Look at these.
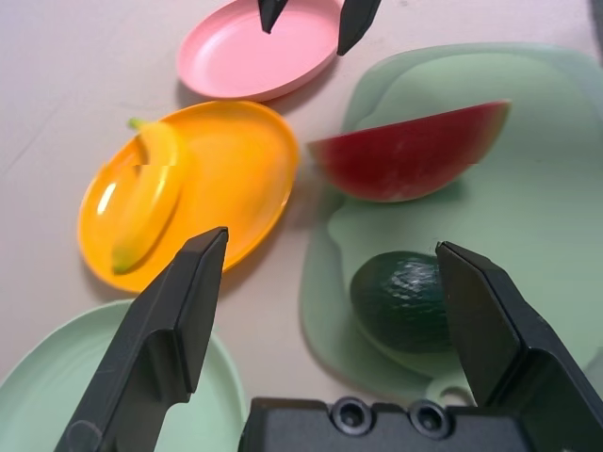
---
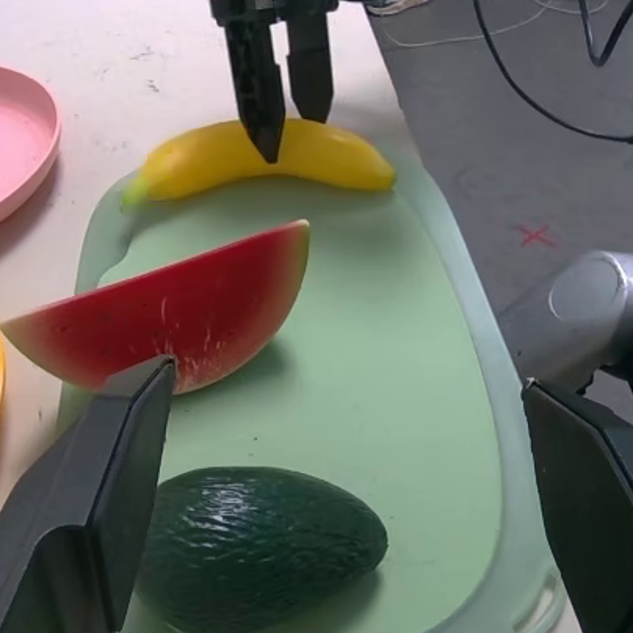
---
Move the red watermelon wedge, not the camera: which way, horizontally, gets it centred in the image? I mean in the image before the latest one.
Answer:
left
